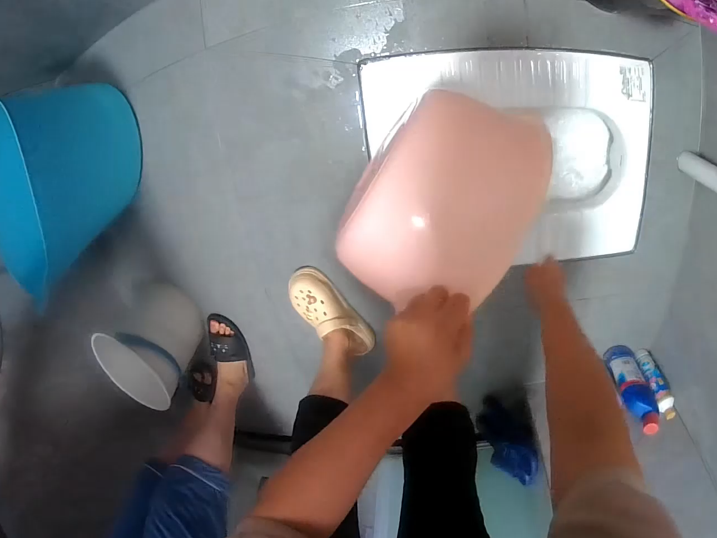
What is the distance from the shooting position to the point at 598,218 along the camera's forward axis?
57.2 centimetres

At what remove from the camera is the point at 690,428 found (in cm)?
46.2

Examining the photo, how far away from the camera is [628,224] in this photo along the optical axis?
558mm

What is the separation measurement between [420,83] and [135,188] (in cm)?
68.1

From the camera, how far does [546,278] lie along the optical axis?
1.348ft

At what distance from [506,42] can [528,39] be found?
0.04m

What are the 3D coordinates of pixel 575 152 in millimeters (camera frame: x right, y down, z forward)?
(452, -247, 588)

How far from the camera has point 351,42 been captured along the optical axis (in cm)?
49.1

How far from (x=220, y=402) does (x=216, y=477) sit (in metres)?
0.21

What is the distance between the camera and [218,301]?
828 millimetres

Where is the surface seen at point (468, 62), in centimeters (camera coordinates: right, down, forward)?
(17.0, -34.7, 47.7)

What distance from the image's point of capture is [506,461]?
74.9 cm

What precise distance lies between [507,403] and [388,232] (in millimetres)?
747

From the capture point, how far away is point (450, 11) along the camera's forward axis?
42.8 cm

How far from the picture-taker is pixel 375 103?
0.54m

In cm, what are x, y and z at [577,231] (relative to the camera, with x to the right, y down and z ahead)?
(44.4, -7.3, 59.3)

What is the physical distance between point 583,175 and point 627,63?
0.27 m
